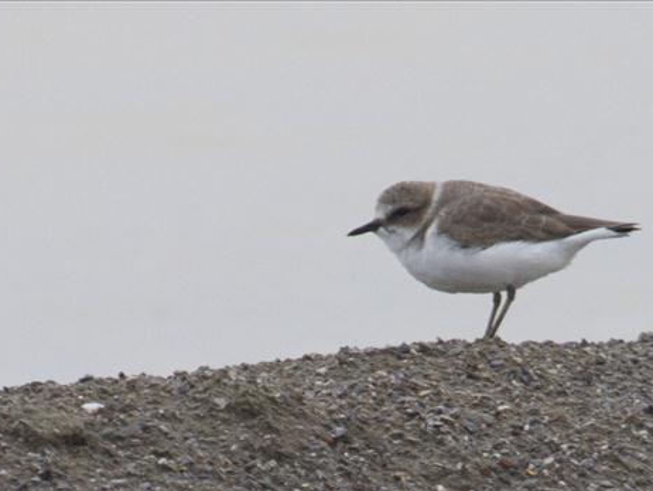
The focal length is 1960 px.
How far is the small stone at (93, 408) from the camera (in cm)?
1021.9
